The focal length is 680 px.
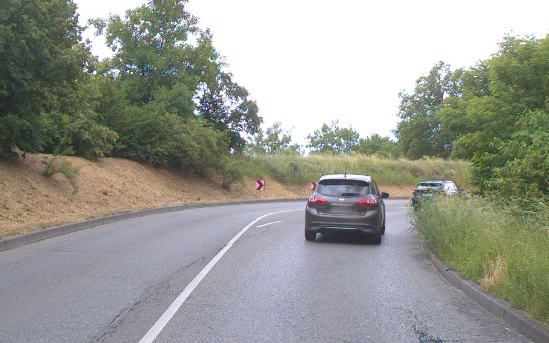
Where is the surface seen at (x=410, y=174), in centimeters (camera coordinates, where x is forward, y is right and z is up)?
(5703, 1149, -27)

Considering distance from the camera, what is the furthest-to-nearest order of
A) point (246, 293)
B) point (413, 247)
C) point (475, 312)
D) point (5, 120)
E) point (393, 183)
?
point (393, 183) > point (5, 120) > point (413, 247) > point (246, 293) > point (475, 312)

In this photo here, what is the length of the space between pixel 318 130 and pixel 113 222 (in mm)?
61989

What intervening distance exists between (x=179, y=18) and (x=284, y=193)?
12.0 m

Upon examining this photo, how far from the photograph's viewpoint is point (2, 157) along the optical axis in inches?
850

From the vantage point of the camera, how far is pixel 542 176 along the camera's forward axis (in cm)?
1234

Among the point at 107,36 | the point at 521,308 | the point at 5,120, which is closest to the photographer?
the point at 521,308

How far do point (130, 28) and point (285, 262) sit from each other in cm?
3058

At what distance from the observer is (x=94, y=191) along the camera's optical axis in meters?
24.2

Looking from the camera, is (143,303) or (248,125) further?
(248,125)

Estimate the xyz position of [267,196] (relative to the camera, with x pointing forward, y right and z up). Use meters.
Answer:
(40.06, -0.41, -1.38)

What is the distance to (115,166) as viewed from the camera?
2929 centimetres

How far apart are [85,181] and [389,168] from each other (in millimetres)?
36270

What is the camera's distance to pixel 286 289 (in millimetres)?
8993

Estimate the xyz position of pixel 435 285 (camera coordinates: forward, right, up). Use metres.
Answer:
(9.61, 2.29, -1.54)

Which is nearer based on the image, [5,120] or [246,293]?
[246,293]

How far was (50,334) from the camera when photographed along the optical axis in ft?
20.7

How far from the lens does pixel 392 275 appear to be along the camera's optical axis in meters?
10.6

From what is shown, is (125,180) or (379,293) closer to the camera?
(379,293)

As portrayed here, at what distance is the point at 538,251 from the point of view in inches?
281

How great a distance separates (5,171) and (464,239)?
14.5m

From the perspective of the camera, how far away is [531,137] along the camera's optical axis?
13.6 metres

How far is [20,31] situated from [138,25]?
1626 centimetres
